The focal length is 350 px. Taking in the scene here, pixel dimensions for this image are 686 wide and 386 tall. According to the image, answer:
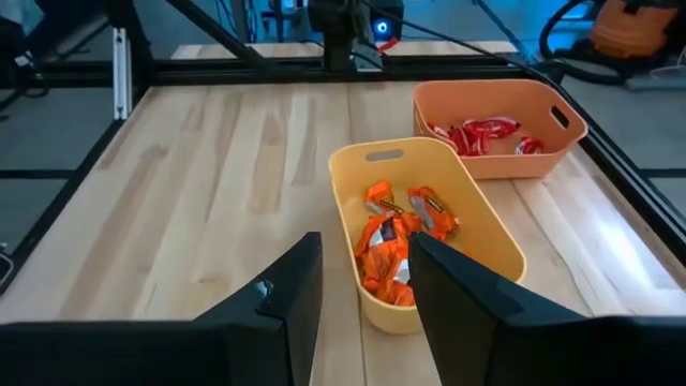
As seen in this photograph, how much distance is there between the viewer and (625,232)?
1.336 ft

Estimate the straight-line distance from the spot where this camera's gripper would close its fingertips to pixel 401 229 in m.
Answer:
0.260

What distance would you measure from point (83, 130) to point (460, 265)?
723 millimetres

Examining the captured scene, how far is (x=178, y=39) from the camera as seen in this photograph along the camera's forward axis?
30.38 inches

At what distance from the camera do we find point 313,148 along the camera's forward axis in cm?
52.3

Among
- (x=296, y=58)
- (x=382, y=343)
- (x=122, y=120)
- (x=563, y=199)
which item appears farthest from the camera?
(x=296, y=58)

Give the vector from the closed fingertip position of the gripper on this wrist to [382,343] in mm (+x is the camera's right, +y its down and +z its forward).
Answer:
(27, 121, 210)

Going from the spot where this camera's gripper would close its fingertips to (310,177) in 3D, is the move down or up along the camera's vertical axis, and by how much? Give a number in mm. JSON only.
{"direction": "up", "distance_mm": 38}

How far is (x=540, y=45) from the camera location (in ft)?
8.842

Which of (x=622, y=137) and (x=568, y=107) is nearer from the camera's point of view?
(x=568, y=107)

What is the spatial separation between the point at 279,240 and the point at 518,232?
280 mm

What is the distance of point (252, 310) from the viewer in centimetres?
6.1

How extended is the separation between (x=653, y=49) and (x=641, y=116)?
2.314ft

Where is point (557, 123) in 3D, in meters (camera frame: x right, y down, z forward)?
(0.300, -0.093, 0.479)

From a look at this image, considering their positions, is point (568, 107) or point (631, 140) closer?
point (568, 107)

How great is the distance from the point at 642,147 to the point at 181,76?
226.1 cm

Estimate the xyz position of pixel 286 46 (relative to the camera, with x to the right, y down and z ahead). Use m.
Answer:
(-0.119, -0.319, 0.769)

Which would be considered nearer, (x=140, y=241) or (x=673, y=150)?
(x=140, y=241)

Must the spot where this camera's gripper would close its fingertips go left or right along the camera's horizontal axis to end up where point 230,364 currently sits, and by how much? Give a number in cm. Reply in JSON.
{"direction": "left", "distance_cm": 2.2}

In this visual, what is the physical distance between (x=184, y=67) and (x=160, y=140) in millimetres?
228

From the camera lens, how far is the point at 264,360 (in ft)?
0.157

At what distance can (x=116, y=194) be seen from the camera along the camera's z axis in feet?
1.493

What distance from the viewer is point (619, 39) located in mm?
2410

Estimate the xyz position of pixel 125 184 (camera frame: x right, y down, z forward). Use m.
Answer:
(-0.290, -0.009, 0.469)

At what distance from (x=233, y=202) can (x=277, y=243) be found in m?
0.092

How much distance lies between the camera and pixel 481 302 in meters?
0.064

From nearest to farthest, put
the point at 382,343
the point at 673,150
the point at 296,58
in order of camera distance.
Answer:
1. the point at 382,343
2. the point at 296,58
3. the point at 673,150
